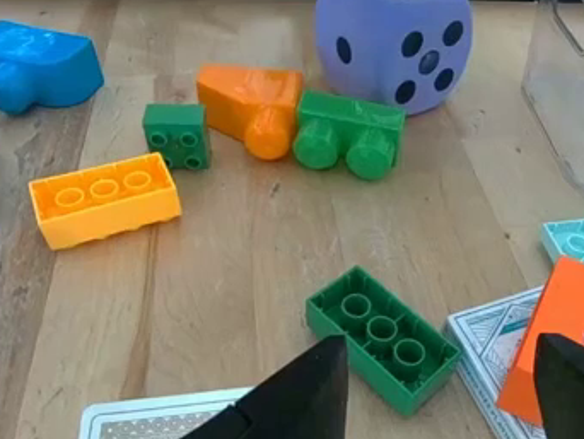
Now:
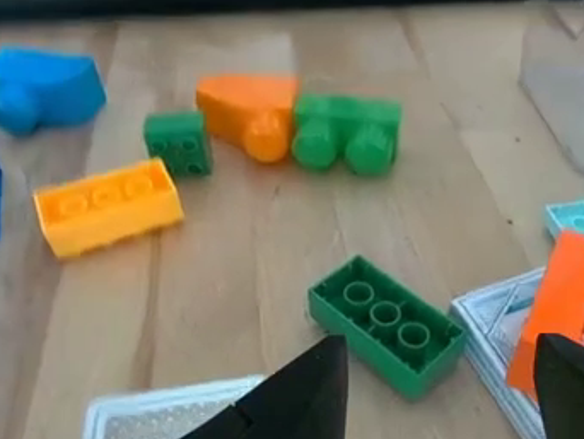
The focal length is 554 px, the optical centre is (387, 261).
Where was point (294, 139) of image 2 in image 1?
[296, 138]
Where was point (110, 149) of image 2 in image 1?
[106, 132]
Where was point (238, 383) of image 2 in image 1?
[233, 393]
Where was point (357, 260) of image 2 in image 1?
[356, 271]
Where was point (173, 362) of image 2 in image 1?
[168, 365]
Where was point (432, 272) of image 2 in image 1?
[428, 284]
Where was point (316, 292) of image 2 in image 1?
[314, 303]
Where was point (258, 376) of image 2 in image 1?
[253, 384]
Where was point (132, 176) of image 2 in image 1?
[130, 170]
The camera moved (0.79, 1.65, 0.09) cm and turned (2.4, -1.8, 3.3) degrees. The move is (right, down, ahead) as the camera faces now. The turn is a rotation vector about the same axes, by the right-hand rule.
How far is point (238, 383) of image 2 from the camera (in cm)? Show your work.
Same point in image 1: (233, 393)
Lens distortion: small
With the camera's turn undone = (233, 393) rotated by (-2.4, 1.8, -3.3) degrees = (258, 425)
Disparity in y = 425 - 383 = 42 px
Pixels from centre = 425 - 261 = 164 px
Depth = (focal length * move down - pixels from centre * move ahead) / disparity = (554 * 1.65 - 164 * 0.09) / 42 = (914.1 - 14.76) / 42 = 899.34 / 42 = 21.4 cm
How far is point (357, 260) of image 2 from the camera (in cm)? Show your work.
Same point in image 1: (356, 271)
Lens distortion: small
With the camera's turn undone = (356, 271) rotated by (-2.4, 1.8, -3.3) degrees = (375, 295)
Disparity in y = 295 - 260 = 35 px
Pixels from centre = 295 - 261 = 34 px
Depth = (focal length * move down - pixels from centre * move ahead) / disparity = (554 * 1.65 - 34 * 0.09) / 35 = (914.1 - 3.06) / 35 = 911.04 / 35 = 26.0 cm
